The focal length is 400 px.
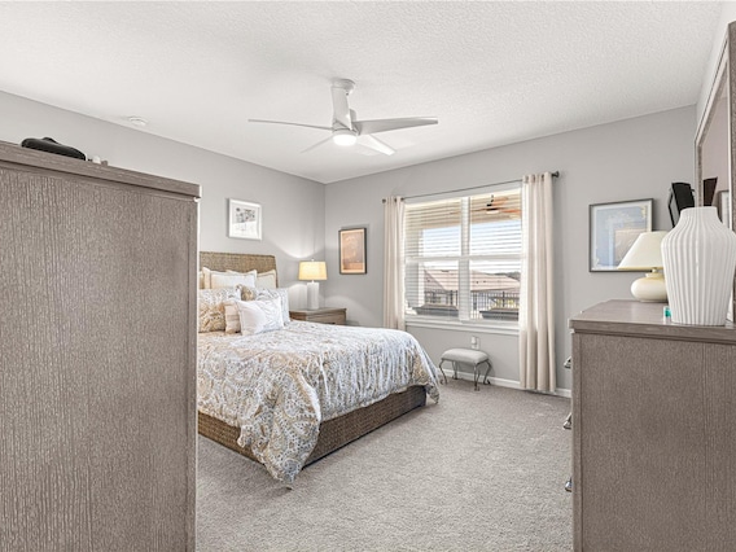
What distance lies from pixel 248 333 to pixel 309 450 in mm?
1404

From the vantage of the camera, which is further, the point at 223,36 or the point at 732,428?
the point at 223,36

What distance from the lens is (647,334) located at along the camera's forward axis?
1.04 meters

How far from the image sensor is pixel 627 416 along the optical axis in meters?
1.05

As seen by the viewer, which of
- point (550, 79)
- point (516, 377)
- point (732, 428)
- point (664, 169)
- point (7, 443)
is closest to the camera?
point (7, 443)

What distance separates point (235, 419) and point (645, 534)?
2.22 meters

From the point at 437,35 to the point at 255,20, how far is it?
3.51 ft

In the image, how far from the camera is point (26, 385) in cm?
68

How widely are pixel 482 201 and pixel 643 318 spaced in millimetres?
3627

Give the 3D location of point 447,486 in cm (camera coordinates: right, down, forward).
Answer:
(46, 121, 231)

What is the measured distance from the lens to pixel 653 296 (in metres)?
2.11

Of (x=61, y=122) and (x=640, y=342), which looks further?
(x=61, y=122)

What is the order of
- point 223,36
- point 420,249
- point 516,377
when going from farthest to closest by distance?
point 420,249 > point 516,377 > point 223,36

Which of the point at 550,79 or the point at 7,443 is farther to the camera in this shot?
the point at 550,79

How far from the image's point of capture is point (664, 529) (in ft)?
3.27

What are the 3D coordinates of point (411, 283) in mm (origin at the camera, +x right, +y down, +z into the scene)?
(576, 94, 5350)

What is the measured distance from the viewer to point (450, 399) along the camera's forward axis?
3.95 m

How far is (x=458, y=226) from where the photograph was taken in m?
4.93

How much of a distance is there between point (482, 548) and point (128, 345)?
1.76 metres

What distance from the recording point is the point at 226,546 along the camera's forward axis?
181 centimetres

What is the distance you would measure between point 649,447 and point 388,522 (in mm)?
1379

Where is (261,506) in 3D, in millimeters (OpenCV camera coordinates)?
(-562, 1210, 2125)

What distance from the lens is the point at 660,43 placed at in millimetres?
2529
